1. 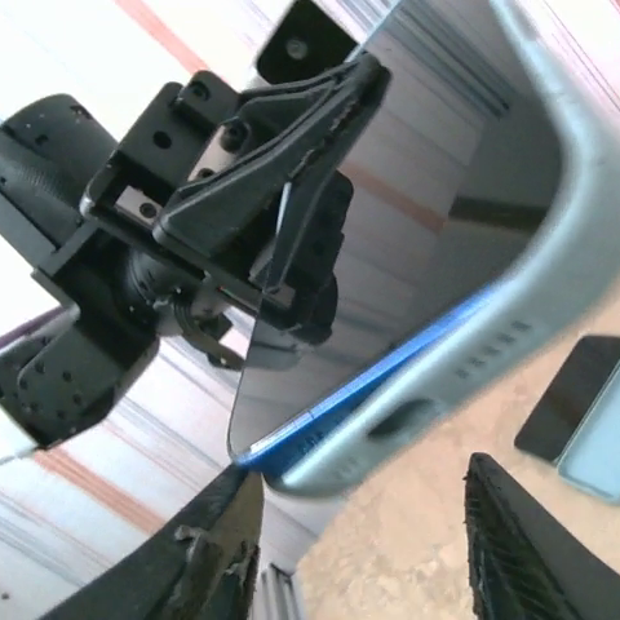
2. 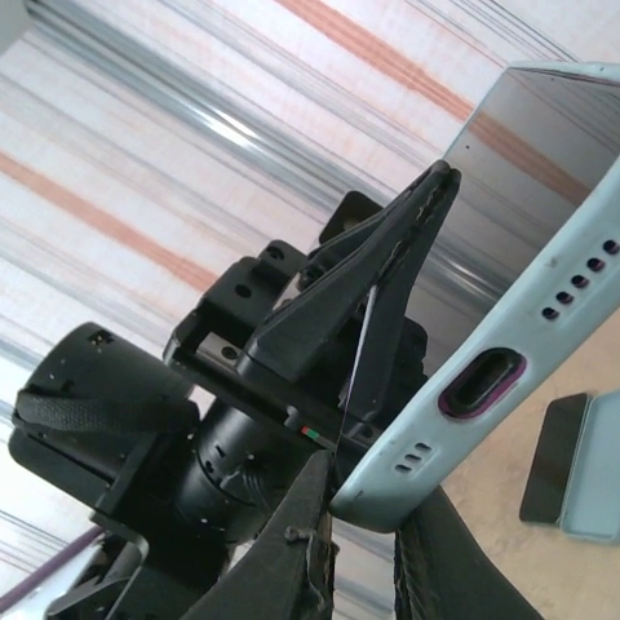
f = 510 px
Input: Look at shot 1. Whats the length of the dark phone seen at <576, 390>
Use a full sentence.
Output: The maximum extent of the dark phone seen at <576, 390> is roughly 5.7 inches.
